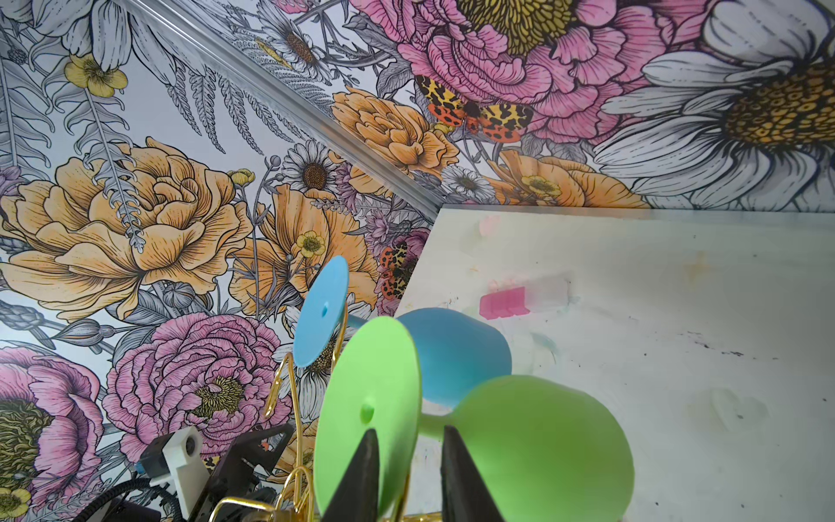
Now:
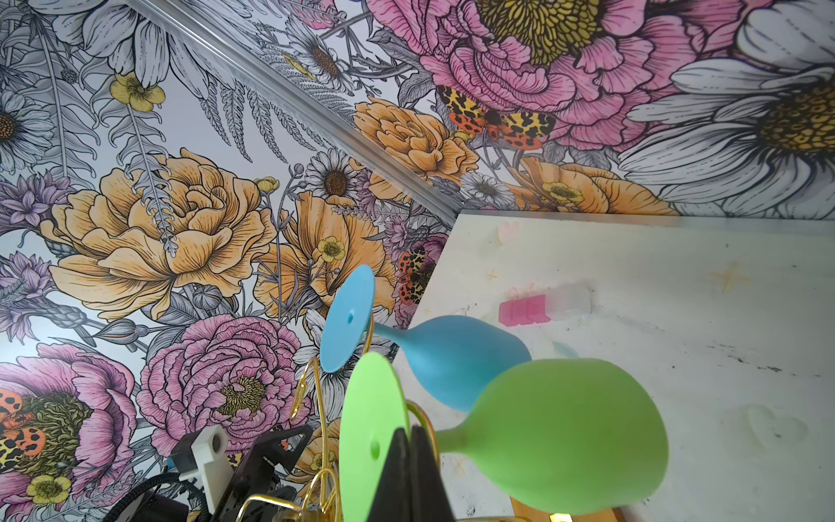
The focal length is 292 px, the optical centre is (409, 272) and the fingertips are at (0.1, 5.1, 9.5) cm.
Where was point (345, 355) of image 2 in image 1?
[318, 349]
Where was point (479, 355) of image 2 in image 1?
[460, 348]
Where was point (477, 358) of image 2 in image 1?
[458, 351]
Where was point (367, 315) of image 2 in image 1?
[341, 307]
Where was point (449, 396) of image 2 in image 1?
[432, 389]
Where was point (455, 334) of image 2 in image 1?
[437, 327]
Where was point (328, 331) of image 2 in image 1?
[301, 325]
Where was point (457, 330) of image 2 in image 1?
[438, 323]
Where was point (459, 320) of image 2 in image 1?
[441, 313]
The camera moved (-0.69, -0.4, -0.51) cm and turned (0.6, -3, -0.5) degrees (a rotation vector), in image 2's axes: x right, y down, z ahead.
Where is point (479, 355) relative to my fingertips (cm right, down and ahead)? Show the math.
Same point in image 1: (460, 348)
Lens distortion: small
With the camera's turn undone = (460, 348) rotated by (-0.6, 3, 0.5) degrees = (475, 353)
Shift in x = 475 - 479 = -4 px, too small to triangulate
Depth by eye ~ 24.4 cm
Right of the camera ~ 5.8 cm
Down from the camera ~ 6.4 cm
From the fingertips = (right, down, depth) - fingertips = (5.8, 6.4, 24.4) - (0.1, 5.1, 9.5) = (5.7, 1.3, 14.9) cm
Would the fingertips close on that exact spot? no
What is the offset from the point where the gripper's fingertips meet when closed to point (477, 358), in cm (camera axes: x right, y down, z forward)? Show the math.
Same point in image 1: (458, 351)
Lens distortion: small
With the camera's turn undone = (458, 351) rotated by (-0.6, 3, 0.5) degrees = (473, 356)
Shift in x = 473 - 477 = -4 px, too small to triangulate
Depth by eye ~ 24.3 cm
Right of the camera ~ 5.6 cm
Down from the camera ~ 6.6 cm
From the fingertips = (right, down, depth) - fingertips = (5.6, 6.6, 24.3) - (0.1, 5.1, 9.5) = (5.5, 1.5, 14.8) cm
Would the fingertips close on that exact spot? no
